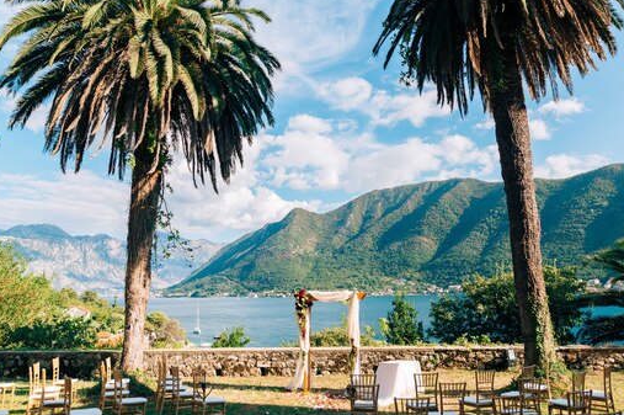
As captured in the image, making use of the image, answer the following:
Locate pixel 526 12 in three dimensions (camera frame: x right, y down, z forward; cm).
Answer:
(480, -436, 1126)

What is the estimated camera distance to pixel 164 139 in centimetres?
1448

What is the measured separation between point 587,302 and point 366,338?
8095 mm

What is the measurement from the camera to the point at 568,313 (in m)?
20.3

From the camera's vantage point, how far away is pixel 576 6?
12.3 metres

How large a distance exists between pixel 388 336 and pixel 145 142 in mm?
12332

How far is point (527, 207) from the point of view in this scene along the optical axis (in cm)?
1201

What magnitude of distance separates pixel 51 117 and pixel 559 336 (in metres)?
18.9

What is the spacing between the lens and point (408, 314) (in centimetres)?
2102

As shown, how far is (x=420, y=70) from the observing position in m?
13.9

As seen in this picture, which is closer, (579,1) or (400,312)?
(579,1)

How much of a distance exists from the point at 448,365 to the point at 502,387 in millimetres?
3961

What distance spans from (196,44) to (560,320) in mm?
16950

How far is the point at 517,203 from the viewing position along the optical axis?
12.1 m

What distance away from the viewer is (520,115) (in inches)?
486

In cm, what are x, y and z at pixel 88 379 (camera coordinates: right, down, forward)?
(-662, 509, 1543)

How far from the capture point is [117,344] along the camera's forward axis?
20425 mm

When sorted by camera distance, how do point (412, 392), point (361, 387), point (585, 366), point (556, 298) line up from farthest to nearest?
1. point (556, 298)
2. point (585, 366)
3. point (412, 392)
4. point (361, 387)

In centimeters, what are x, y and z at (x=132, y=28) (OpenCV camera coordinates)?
(-481, -478, 1362)

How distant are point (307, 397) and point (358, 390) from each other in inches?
131

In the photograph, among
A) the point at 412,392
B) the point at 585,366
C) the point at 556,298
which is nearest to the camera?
the point at 412,392

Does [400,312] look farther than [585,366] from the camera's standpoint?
Yes

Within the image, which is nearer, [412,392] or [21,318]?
[412,392]
